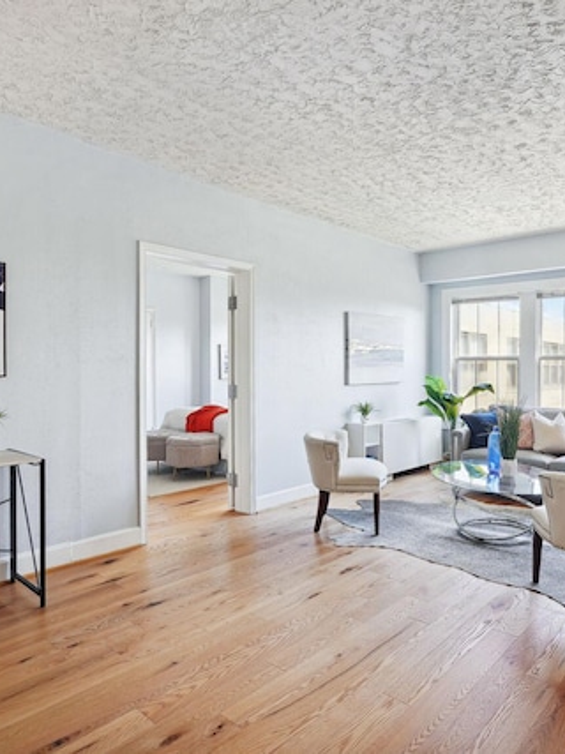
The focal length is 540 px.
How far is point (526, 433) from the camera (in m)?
5.482
